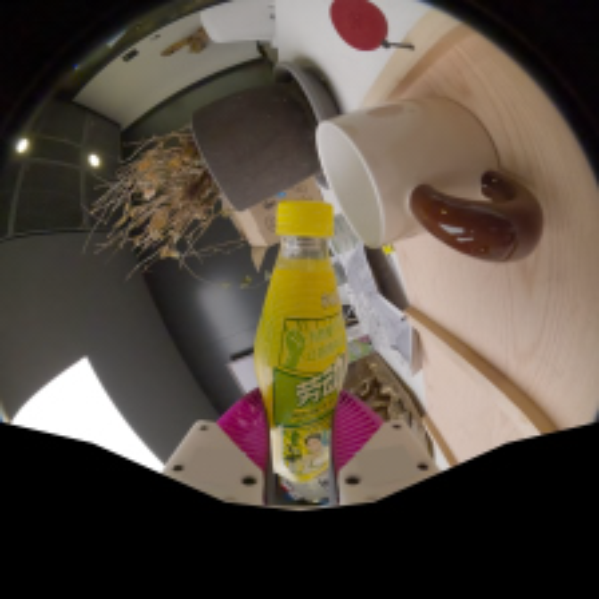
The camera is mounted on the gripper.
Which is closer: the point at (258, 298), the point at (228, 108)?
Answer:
point at (228, 108)
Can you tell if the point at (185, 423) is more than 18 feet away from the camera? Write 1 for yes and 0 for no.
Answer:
0
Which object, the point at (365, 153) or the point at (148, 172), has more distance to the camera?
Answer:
point at (148, 172)
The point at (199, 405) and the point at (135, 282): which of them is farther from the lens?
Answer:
point at (199, 405)
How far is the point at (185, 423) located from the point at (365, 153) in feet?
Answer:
9.8
